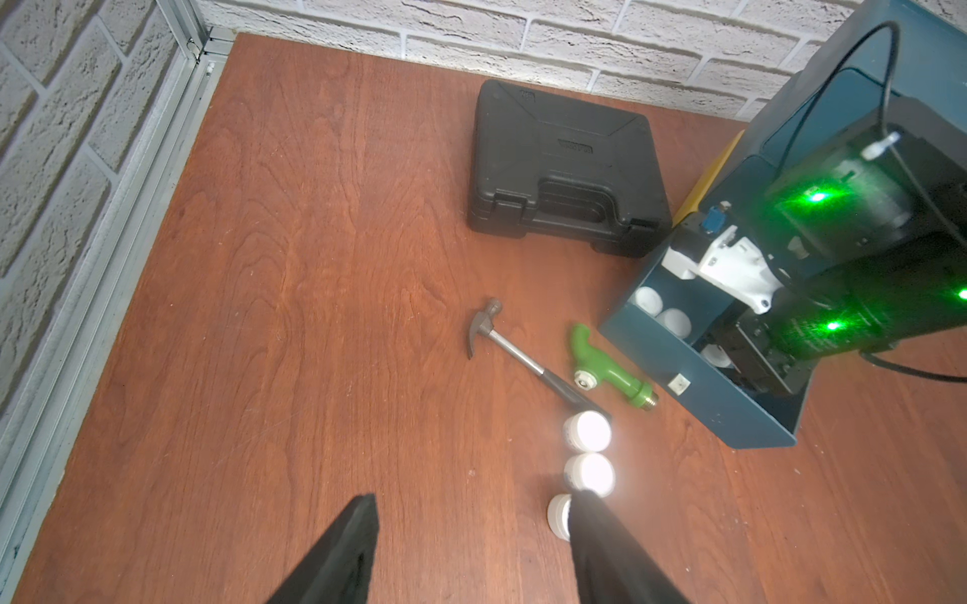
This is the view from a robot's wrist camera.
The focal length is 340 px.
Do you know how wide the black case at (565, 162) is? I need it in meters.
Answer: 0.223 m
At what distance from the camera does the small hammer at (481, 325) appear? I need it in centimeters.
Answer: 34.8 cm
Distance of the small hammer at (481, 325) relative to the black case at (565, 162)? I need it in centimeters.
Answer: 20.3 cm
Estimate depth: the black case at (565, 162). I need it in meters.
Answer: 0.388 m
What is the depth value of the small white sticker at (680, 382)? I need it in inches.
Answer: 13.5 in
